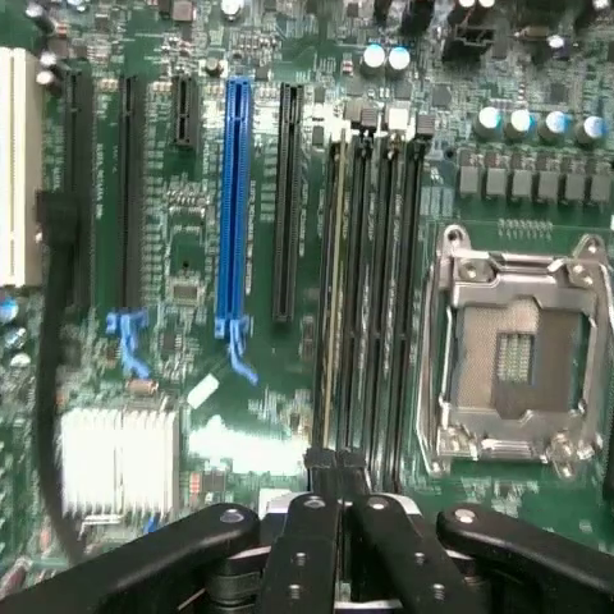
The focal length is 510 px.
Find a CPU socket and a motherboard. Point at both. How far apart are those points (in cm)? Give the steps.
CPU socket: pixel (514, 322), depth ≈ 20.3 cm
Motherboard: pixel (361, 230), depth ≈ 19.8 cm
Difference in the image plane ≈ 7.2 cm
Depth difference = 20.3 − 19.8 = 0.5 cm
Straight-line distance = √(difference in the image plane² + depth difference²) = √(7.2² + 0.5²) = 7.2 cm
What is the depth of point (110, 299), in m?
0.203
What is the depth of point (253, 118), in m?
0.196
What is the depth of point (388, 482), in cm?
20.8
